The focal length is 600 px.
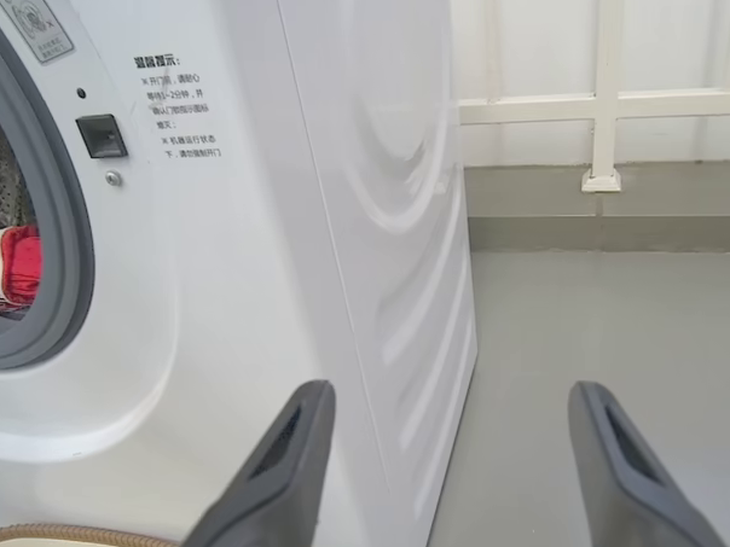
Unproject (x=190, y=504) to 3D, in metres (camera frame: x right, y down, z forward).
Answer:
(-0.139, 0.183, 0.467)

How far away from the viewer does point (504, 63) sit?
120.7cm

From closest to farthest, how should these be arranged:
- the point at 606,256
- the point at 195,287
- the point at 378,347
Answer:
the point at 195,287, the point at 378,347, the point at 606,256

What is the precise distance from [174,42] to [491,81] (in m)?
1.040

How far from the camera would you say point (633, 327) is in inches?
34.75

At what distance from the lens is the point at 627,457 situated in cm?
8.3

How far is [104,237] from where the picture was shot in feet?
1.242

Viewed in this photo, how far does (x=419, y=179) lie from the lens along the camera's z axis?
0.555 meters

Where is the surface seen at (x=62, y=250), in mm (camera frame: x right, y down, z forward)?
(-185, -13, 390)

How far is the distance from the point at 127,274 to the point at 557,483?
51.2 cm

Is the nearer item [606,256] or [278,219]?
[278,219]

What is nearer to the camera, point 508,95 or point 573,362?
point 573,362

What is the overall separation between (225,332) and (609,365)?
63.4cm

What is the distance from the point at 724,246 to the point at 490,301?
1.451 feet

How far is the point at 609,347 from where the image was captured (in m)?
0.855

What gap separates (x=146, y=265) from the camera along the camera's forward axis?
0.376 metres

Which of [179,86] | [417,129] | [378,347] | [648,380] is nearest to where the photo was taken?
[179,86]

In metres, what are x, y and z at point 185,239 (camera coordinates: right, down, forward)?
(-0.095, -0.017, 0.332)

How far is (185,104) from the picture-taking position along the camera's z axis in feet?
0.960

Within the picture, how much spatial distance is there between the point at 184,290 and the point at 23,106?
125mm

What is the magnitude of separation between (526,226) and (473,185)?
20.5cm

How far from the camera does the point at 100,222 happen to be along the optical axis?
0.373 metres

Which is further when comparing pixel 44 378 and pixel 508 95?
pixel 508 95
